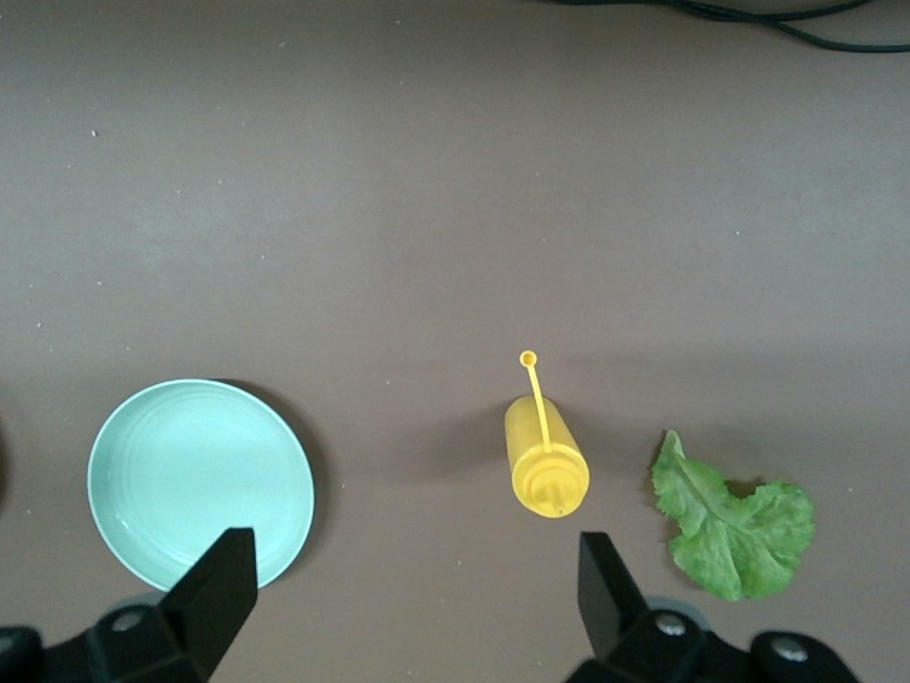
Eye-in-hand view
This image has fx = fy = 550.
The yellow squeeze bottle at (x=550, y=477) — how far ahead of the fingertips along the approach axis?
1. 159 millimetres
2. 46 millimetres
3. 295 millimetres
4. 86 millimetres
1. 159 millimetres

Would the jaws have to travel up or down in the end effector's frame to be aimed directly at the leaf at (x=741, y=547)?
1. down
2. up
1. down

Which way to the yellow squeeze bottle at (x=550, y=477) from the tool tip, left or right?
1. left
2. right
2. right

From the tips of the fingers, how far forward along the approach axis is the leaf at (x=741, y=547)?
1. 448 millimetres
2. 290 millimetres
2. 290 millimetres

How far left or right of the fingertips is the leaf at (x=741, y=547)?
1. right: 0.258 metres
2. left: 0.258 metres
1. right: 0.258 metres

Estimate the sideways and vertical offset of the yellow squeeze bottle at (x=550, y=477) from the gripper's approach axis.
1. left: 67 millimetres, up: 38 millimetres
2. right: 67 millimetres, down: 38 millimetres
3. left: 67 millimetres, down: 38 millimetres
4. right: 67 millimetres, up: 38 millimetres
2. right: 67 millimetres, down: 38 millimetres

